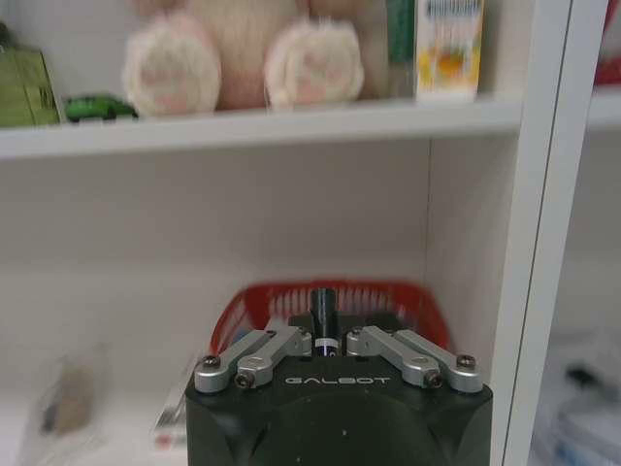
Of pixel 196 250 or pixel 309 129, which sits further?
pixel 196 250

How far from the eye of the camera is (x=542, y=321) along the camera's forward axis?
0.839ft

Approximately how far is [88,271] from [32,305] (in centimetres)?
11.6

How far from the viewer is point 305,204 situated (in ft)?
1.597

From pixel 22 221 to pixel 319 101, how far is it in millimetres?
490

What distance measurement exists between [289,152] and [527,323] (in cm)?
31.7

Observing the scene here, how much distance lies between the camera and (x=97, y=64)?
44.1 cm

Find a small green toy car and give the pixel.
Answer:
[92,107]

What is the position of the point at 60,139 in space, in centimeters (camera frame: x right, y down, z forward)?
(-15.7, -6.2, 23.9)

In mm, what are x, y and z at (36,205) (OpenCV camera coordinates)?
(-371, -42, 513)

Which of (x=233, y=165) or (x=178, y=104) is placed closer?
(x=178, y=104)

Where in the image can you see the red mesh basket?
(249, 301)

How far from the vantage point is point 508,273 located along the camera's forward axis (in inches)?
9.79

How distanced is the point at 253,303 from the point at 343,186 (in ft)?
0.640

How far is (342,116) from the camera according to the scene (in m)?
0.226

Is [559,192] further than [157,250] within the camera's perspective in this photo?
No

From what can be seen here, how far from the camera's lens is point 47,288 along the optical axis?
553 mm

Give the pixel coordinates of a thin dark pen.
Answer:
(323,309)

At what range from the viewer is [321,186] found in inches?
18.84

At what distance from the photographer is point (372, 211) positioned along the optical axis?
48.4 cm
